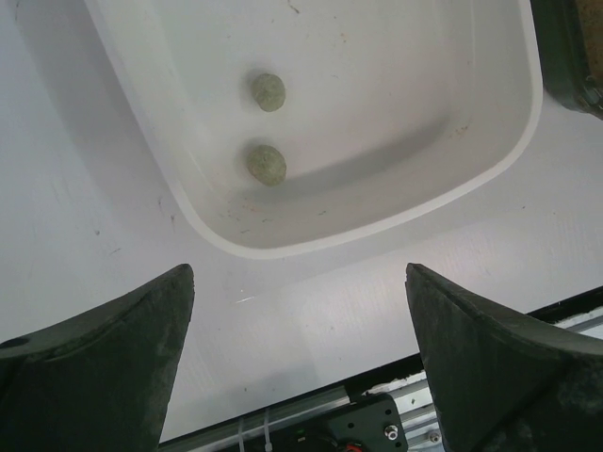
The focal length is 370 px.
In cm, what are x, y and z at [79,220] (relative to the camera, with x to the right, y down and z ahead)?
(-19.6, -0.5, 31.7)

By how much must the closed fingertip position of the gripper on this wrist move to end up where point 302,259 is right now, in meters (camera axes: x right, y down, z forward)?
(0.001, 0.012, 0.194)

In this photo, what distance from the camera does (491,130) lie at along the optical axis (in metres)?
0.30

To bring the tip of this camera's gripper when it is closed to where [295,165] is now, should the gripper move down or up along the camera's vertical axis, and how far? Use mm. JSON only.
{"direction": "up", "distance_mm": 73}

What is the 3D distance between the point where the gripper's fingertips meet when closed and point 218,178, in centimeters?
19.3

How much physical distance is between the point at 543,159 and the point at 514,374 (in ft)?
1.15

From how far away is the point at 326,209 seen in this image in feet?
1.04

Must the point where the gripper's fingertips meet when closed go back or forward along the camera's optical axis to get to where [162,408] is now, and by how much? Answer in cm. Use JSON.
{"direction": "back", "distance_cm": 3.4}

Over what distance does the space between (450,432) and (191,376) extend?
0.977ft

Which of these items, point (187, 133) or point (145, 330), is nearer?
point (145, 330)

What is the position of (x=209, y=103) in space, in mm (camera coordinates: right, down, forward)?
(-80, -105, 311)

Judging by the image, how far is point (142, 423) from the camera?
102 millimetres

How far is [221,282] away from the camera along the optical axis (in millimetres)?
338

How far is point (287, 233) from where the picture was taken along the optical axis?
0.29 m

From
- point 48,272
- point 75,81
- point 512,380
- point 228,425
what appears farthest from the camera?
point 228,425

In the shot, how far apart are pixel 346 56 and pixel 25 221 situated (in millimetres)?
312

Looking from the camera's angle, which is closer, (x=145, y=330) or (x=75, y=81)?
(x=145, y=330)

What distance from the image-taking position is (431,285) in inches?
4.73

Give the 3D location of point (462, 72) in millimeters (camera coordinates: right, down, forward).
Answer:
(139, -135, 319)

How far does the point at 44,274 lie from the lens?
0.32 metres

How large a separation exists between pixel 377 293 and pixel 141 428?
0.922 ft

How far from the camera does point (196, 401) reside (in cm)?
35.4

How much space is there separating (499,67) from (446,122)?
2.47 inches

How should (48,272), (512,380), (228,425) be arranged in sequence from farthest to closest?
(228,425) > (48,272) > (512,380)

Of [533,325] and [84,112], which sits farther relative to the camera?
[84,112]

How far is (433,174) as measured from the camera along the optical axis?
0.31m

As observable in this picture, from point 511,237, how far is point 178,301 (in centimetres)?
34.3
